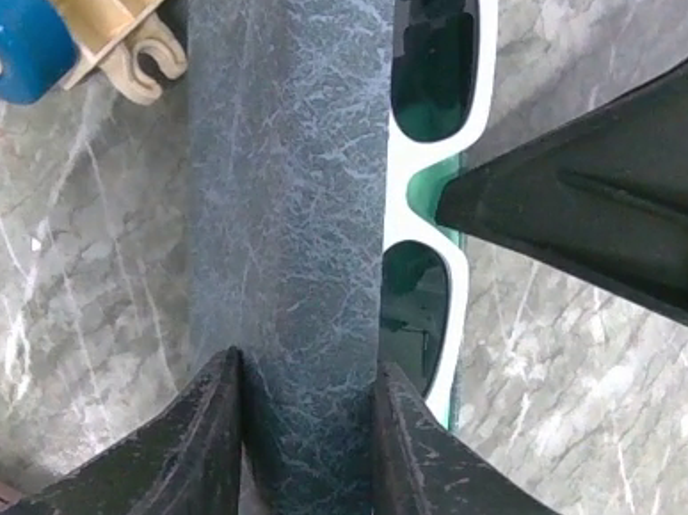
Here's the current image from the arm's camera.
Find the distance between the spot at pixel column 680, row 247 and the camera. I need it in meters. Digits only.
0.19
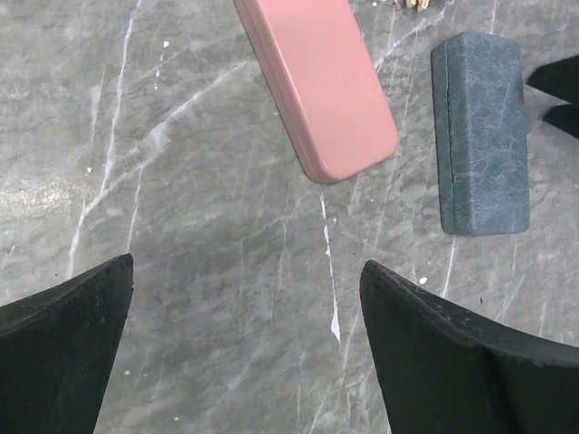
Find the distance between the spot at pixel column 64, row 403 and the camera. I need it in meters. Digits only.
0.09
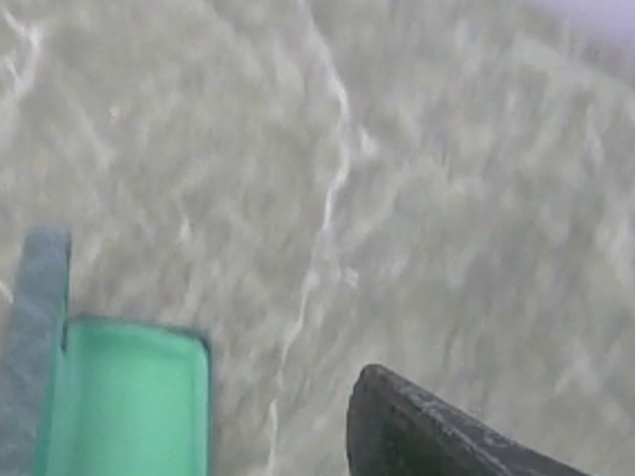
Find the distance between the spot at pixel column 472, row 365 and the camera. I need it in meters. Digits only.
0.47
